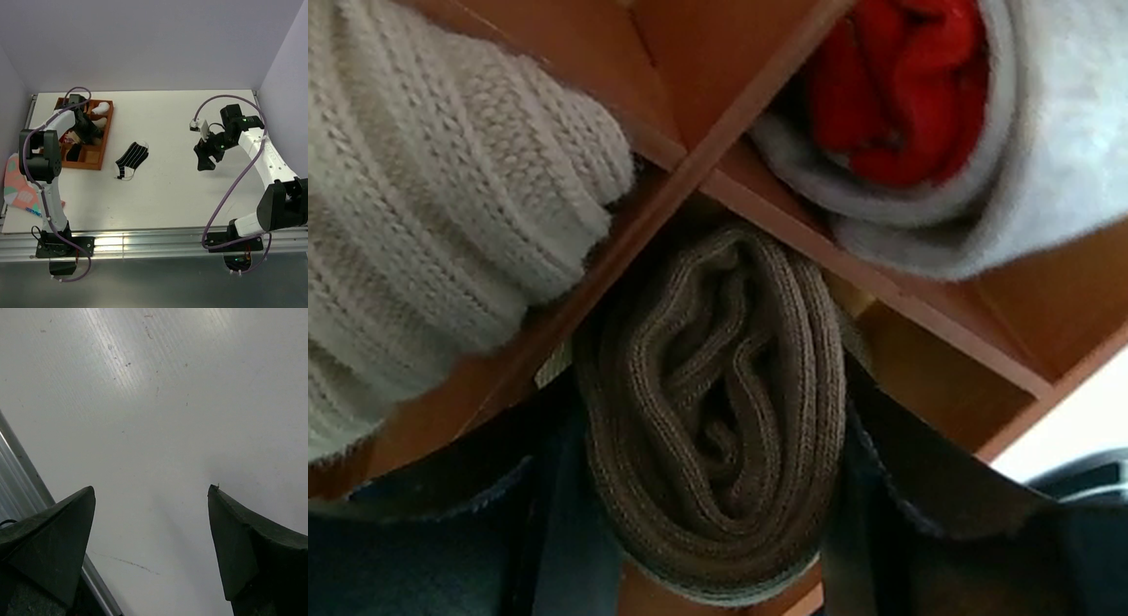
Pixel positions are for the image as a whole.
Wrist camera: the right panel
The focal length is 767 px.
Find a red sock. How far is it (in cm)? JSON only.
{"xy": [908, 66], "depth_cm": 8.6}
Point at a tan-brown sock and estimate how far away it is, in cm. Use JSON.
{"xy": [710, 456], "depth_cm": 10.4}
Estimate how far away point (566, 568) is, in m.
0.086
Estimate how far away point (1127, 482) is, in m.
0.267
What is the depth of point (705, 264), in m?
0.105
